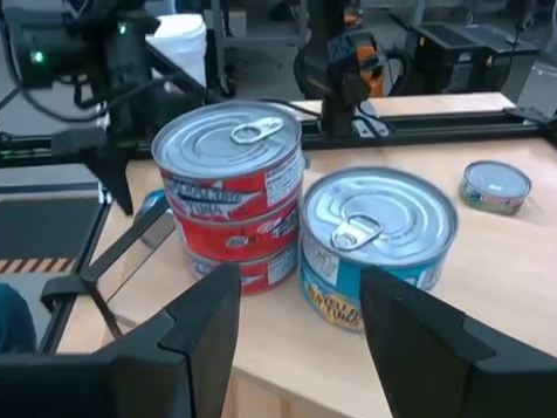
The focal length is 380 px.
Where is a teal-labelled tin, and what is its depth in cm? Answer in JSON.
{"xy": [379, 216], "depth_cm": 21.1}
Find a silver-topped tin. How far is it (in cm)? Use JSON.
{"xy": [226, 148], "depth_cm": 20.7}
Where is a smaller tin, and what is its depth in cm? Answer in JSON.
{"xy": [496, 186], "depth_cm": 50.5}
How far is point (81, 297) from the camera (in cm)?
43.0
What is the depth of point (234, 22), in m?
2.84
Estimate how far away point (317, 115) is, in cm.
67.6
